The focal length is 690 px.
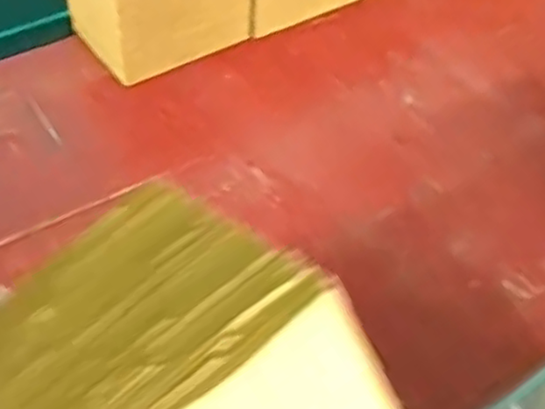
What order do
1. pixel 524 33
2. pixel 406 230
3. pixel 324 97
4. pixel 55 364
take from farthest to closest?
pixel 524 33 → pixel 324 97 → pixel 406 230 → pixel 55 364

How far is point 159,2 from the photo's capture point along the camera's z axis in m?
0.66

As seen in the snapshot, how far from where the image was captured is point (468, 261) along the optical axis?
623 millimetres

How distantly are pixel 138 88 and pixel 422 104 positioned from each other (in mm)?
298

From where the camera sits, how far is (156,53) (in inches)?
27.86

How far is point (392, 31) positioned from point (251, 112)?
0.675 ft

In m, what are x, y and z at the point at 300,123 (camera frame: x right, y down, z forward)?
(0.028, -0.081, 0.698)

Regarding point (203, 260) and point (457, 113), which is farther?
point (457, 113)

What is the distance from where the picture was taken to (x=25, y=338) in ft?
0.91

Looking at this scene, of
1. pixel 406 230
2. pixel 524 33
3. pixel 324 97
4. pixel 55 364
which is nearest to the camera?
pixel 55 364

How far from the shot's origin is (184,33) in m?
0.70

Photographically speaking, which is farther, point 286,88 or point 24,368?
point 286,88

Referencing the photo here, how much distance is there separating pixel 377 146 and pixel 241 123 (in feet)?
0.45

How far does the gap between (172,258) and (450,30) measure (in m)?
0.63

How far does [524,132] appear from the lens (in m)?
0.74

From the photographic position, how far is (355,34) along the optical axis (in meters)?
0.79

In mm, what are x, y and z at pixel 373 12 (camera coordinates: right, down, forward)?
(117, -223, 821)

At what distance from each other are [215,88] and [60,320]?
1.580 ft

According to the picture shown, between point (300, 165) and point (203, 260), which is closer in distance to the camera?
point (203, 260)

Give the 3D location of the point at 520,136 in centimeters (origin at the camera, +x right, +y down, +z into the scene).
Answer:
(25.6, -7.0, 73.5)

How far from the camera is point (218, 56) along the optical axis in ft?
2.47

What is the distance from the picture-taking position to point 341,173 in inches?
26.17
